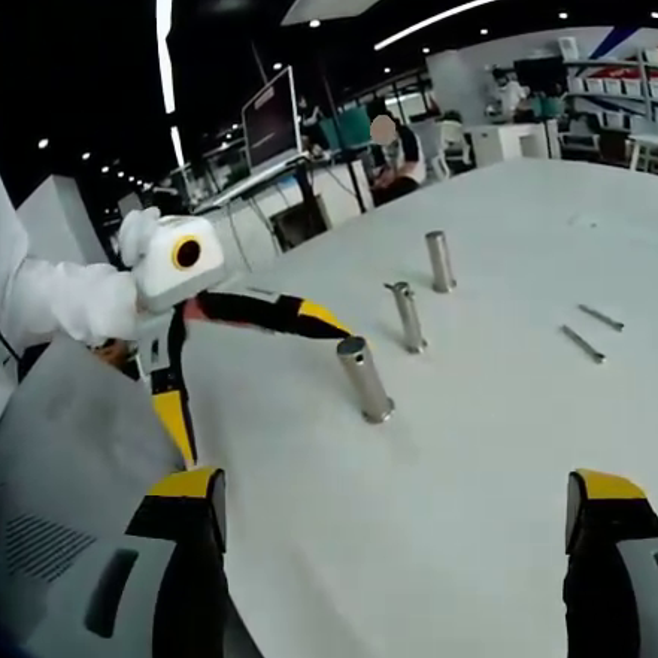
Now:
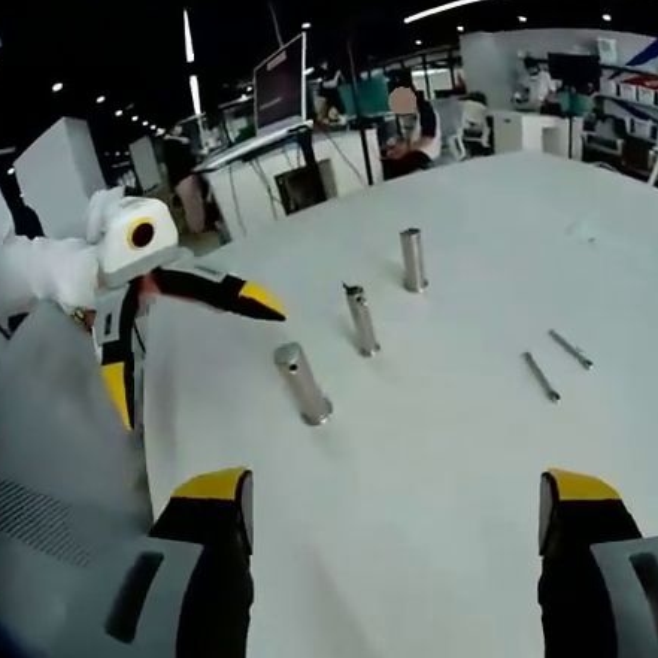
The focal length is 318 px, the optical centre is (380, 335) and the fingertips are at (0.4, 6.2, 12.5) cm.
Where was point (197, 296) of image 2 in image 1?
[249, 319]
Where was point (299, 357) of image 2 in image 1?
[364, 349]
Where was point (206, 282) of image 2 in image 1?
[260, 303]
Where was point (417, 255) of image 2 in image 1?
[443, 256]
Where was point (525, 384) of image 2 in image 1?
[569, 351]
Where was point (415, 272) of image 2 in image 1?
[443, 273]
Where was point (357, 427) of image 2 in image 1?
[419, 418]
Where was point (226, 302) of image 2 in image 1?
[281, 323]
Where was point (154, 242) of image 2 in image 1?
[201, 261]
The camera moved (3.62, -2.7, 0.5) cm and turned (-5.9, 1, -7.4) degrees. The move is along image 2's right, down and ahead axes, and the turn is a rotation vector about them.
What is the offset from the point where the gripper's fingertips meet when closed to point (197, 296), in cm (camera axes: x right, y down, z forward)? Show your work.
In image 1: (249, 319)
Lens distortion: too large to triangulate
Depth by eye ≈ 25.4 cm
Right of the camera ≈ -16.7 cm
Down from the camera ≈ -3.6 cm
From the fingertips = (right, down, depth) - fingertips = (-16.7, -3.6, 25.4) - (0.4, 6.2, 12.5) = (-17.1, -9.8, 12.9) cm
Between the fingers? no
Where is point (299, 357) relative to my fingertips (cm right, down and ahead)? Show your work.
In image 1: (364, 349)
Lens distortion: small
With the camera's turn undone = (364, 349) rotated by (5.9, -1, 7.4) degrees = (359, 314)
Disparity in x = 359 - 299 = 60 px
Pixels from centre = 359 - 380 = -21 px
Depth = (focal length * move right - pixels from centre * move ahead) / disparity = (318 * 3.62 - (-21) * 0.5) / 60 = (1151.16 - (-10.5)) / 60 = 1161.66 / 60 = 19.4 cm
Right of the camera ≈ -5.1 cm
Down from the camera ≈ 1.3 cm
From the fingertips = (right, down, depth) - fingertips = (-5.1, 1.3, 19.4) - (0.4, 6.2, 12.5) = (-5.5, -4.9, 6.9) cm
Between the fingers? no
